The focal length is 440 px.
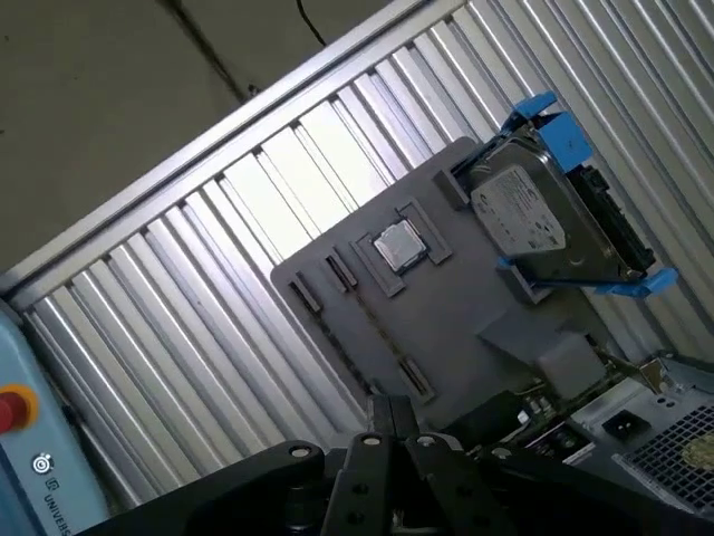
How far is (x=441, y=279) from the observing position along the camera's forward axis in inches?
14.56

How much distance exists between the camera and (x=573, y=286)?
288mm

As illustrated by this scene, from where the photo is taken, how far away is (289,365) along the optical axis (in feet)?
1.239

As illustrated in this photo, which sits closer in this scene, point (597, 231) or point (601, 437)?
point (597, 231)

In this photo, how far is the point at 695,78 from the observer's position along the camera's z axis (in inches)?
14.74

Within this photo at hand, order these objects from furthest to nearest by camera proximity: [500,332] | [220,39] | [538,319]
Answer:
1. [220,39]
2. [538,319]
3. [500,332]

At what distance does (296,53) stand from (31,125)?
0.703m

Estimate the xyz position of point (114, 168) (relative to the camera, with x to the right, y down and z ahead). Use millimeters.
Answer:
(-610, -262, 1098)

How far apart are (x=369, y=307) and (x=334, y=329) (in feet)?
0.116

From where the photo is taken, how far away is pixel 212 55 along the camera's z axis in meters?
1.084

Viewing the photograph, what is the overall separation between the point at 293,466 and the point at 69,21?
1.384 m

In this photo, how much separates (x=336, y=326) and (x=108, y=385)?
0.669ft

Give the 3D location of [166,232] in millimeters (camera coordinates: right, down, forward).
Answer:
(-163, -34, 376)

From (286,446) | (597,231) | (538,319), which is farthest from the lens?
(538,319)

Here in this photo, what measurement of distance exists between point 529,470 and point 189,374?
336mm

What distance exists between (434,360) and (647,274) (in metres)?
0.186

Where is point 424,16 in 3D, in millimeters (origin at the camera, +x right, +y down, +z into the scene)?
(57, -218, 373)

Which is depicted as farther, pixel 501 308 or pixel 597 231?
pixel 501 308

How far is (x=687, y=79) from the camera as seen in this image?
0.374 meters

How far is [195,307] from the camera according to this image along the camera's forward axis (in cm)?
37.8

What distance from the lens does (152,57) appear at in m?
1.087

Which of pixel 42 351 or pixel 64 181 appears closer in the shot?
pixel 42 351

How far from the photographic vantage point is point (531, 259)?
1.039 feet
